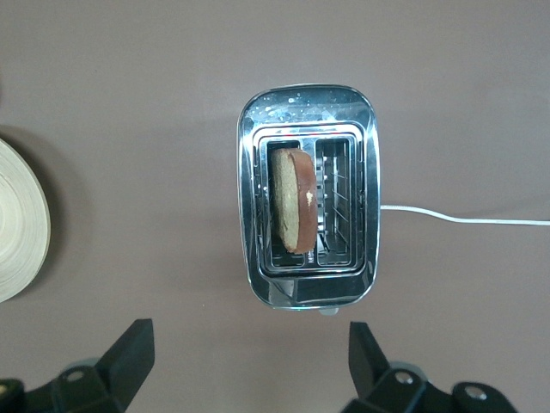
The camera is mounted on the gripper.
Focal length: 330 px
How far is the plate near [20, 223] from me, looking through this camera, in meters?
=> 0.532 meters
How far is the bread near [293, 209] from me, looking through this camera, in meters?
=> 0.321 meters
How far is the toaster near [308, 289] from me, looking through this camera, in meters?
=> 0.375 meters
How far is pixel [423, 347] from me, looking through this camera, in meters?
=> 0.581 meters
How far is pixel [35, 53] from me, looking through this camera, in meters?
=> 0.516 meters
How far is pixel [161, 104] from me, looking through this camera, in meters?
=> 0.524 meters
